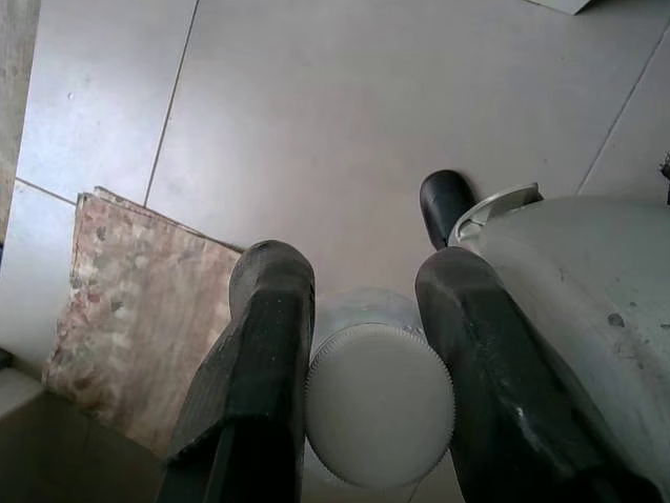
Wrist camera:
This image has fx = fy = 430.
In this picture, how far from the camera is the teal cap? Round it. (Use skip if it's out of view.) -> skip
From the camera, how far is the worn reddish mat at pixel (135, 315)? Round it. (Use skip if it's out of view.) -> approx. 30 in
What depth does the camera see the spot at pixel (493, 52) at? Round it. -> approx. 22 in
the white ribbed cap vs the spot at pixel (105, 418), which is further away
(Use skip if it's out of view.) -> the spot at pixel (105, 418)
